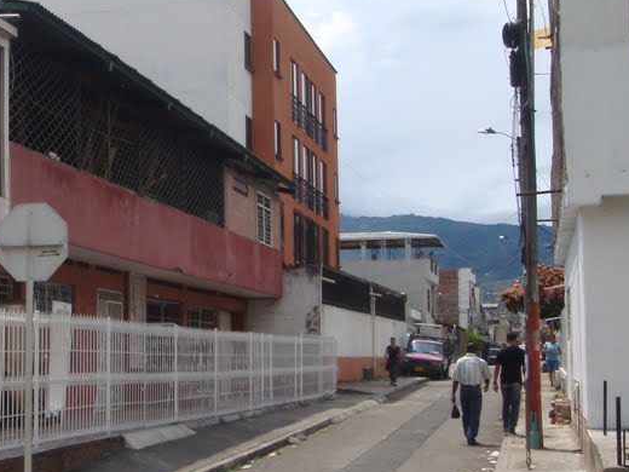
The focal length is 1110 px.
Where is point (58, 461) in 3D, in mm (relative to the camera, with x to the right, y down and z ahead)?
(-2820, 2496, 12041)

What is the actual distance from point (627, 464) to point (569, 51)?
17.7 feet

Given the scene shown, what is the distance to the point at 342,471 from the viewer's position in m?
14.2

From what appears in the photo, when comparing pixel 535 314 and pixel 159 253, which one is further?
pixel 159 253

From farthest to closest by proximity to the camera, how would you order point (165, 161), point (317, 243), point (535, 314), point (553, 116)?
1. point (317, 243)
2. point (165, 161)
3. point (553, 116)
4. point (535, 314)

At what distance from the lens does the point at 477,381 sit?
55.7 feet

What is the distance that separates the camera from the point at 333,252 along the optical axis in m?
46.1

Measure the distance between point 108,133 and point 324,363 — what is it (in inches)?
412

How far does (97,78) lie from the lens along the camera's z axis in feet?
62.8

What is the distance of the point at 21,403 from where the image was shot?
1167 cm

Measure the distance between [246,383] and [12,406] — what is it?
361 inches

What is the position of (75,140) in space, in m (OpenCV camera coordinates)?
(-4.08, -1.63, 18.74)

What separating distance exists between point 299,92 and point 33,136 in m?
25.0

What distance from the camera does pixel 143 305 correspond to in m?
23.2

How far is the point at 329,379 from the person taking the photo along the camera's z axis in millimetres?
28828

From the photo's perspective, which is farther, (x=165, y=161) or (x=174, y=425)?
(x=165, y=161)

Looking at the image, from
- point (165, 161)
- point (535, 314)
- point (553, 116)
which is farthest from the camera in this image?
point (165, 161)

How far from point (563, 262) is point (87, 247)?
32.2 ft

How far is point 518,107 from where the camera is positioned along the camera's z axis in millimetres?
17299

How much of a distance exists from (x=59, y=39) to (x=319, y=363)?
514 inches

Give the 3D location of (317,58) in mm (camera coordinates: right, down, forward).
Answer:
(97, -7141, 45205)

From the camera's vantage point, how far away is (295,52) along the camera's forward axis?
135ft

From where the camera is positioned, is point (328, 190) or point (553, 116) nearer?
point (553, 116)
